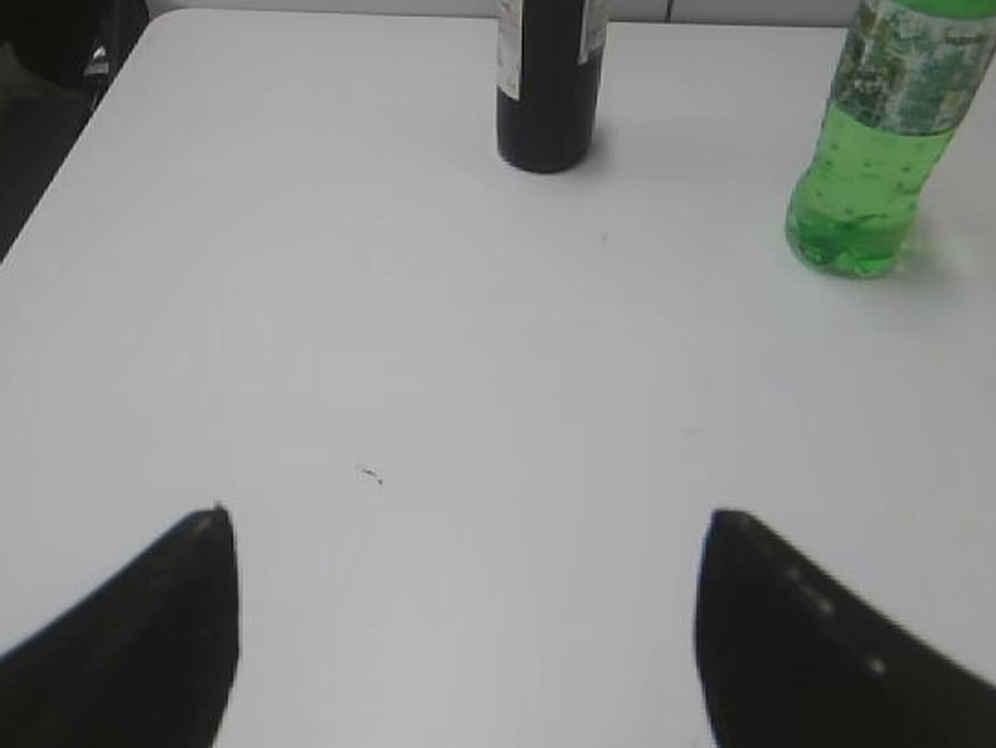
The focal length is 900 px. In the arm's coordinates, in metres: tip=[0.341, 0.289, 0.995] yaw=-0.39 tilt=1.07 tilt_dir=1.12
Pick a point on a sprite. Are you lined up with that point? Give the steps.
Sprite: at (897, 107)
Spot straight below the gripper: below the image
Gap right in the image ≈ 0.198 m
Gap up in the image ≈ 0.275 m
Image right, in the arm's axes = (cos(yaw), sin(yaw)) = (cos(-0.39), sin(-0.39)) = (0.925, -0.380)
Image up, in the arm's axes = (-sin(yaw), cos(yaw)) = (0.380, 0.925)
Move = gap right × image right + gap up × image up = 0.198 × (0.925, -0.380) + 0.275 × (0.380, 0.925) = (0.288, 0.179) m
New position = tip + move = (0.341, 0.289) + (0.288, 0.179) = (0.629, 0.468) m
Length of the move = √(0.288² + 0.179²) = 0.339 m
Lined up (within 0.02 m)? 0.339 ≥ 0.02, so no
